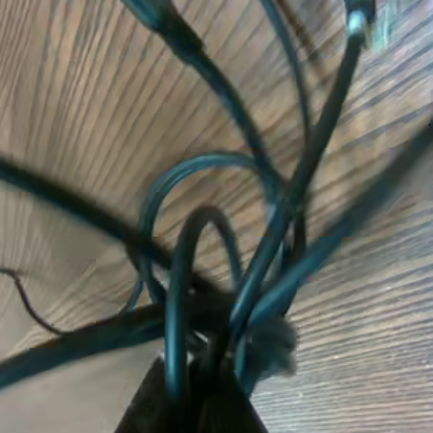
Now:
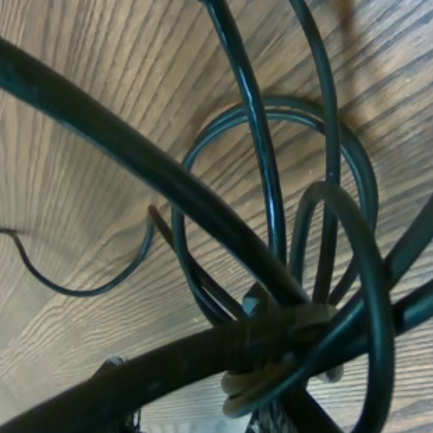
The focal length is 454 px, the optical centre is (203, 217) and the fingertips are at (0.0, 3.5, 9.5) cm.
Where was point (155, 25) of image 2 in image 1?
[139, 85]
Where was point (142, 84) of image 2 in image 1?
[127, 134]
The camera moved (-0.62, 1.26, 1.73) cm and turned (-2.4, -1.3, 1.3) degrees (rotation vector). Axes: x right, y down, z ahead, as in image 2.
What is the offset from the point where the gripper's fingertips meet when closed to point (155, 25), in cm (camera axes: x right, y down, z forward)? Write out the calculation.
In image 1: (139, 85)
Lens distortion: small
Corrected for the turn = (139, 85) rotated by (2.4, 1.3, -1.3) degrees = (145, 66)
Shift in y = 66 − 25 = 41 px
Pixels from centre = 66 − 217 = -151 px
Depth = (focal length × move down − pixels from centre × move ahead) ÷ shift = (454 × 1.26 − (-151) × 1.73) ÷ 41 = (572.04 − (-261.23)) ÷ 41 = 833.27 ÷ 41 = 20.3 cm
Right of the camera = (x − centre x) × depth ÷ focal length = (155 − 203) × 20.3 ÷ 454 = -2.1 cm
Down from the camera = (y − centre y) × depth ÷ focal length = (25 − 217) × 20.3 ÷ 454 = -8.6 cm
Offset = (right, down, depth) − fingertips = (-2.1, -8.6, 20.3) − (0.0, 3.5, 9.5) = (-2.1, -12.1, 10.8) cm
Between the fingers? no
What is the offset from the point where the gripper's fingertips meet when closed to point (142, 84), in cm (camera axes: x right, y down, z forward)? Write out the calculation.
In image 1: (127, 134)
Lens distortion: small
Corrected for the turn = (127, 134) rotated by (2.4, 1.3, -1.3) degrees = (135, 116)
Shift in y = 116 − 84 = 32 px
Pixels from centre = 116 − 217 = -101 px
Depth = (focal length × move down − pixels from centre × move ahead) ÷ shift = (454 × 1.26 − (-101) × 1.73) ÷ 32 = (572.04 − (-174.73)) ÷ 32 = 746.77 ÷ 32 = 23.3 cm
Right of the camera = (x − centre x) × depth ÷ focal length = (142 − 203) × 23.3 ÷ 454 = -3.1 cm
Down from the camera = (y − centre y) × depth ÷ focal length = (84 − 217) × 23.3 ÷ 454 = -6.8 cm
Offset = (right, down, depth) − fingertips = (-3.1, -6.8, 23.3) − (0.0, 3.5, 9.5) = (-3.1, -10.3, 13.8) cm
Between the fingers? no
